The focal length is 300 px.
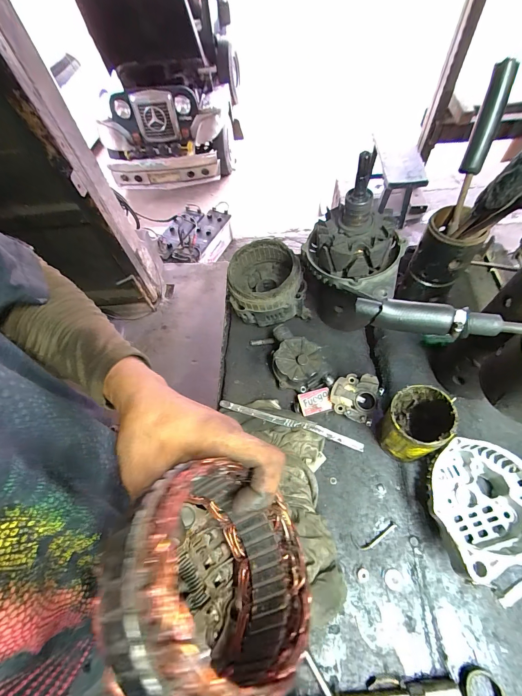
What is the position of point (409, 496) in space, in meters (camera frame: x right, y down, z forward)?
(0.207, 0.207, 0.421)

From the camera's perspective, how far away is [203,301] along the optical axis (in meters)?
1.74

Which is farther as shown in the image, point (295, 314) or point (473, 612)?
point (295, 314)

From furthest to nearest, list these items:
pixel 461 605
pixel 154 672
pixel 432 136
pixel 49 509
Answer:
1. pixel 432 136
2. pixel 461 605
3. pixel 49 509
4. pixel 154 672

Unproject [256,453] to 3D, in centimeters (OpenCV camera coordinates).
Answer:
(-0.3, 6.9, 19.7)

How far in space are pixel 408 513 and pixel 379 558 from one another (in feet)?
0.23

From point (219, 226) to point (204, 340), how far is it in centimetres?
91.9

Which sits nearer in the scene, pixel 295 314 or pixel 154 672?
pixel 154 672

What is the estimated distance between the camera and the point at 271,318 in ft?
1.86

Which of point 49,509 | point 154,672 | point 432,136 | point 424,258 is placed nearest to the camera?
point 154,672

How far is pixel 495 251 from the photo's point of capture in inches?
23.58

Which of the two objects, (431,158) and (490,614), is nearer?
(490,614)

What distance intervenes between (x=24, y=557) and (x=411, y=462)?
1.478ft

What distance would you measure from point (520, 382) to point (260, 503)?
271 millimetres

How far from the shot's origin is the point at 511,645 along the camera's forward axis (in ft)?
1.11

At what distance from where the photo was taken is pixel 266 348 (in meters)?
0.58

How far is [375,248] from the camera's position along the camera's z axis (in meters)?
0.40

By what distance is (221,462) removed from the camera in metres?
0.19

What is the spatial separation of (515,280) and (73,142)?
1380 millimetres

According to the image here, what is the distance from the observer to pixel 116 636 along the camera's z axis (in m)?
0.12

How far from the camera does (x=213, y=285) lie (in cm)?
184.3

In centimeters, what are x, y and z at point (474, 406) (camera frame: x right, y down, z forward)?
(33.3, 9.1, 46.9)

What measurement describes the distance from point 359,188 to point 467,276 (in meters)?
0.39
